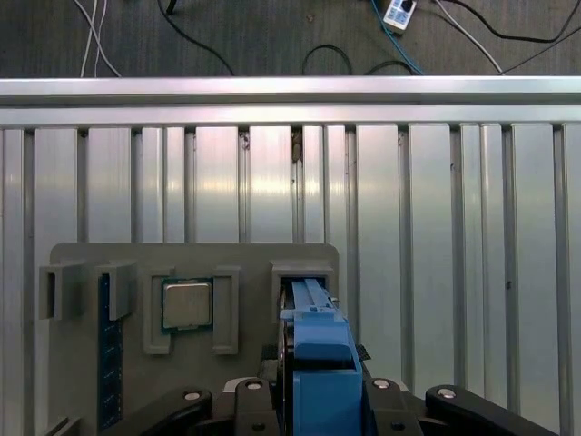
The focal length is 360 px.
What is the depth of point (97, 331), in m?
0.252
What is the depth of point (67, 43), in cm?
112.4
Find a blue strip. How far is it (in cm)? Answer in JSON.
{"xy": [110, 364], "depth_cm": 24.0}
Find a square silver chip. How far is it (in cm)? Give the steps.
Location: (188, 304)
Opposite edges: (162, 305), (211, 305)
Apparent span = 211 - 162 = 49 px
Physical span ≈ 3.2 cm
Depth = focal length · physical span / apparent span = 360 · 3.2 / 49 = 23.5 cm
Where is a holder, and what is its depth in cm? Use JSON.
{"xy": [255, 259], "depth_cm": 25.7}
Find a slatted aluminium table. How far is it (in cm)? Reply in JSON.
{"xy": [427, 228], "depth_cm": 27.0}
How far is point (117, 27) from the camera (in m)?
1.125
